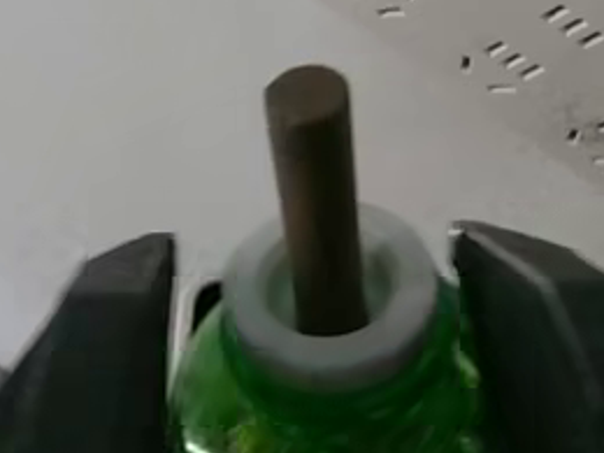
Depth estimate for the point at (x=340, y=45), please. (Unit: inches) ~13.7 in
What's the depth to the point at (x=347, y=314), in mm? ~88 mm
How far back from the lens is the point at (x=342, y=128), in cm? ~7.6 cm
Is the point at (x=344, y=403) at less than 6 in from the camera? yes
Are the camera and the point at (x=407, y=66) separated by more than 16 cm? yes
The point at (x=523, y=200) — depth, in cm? ~38.8 cm
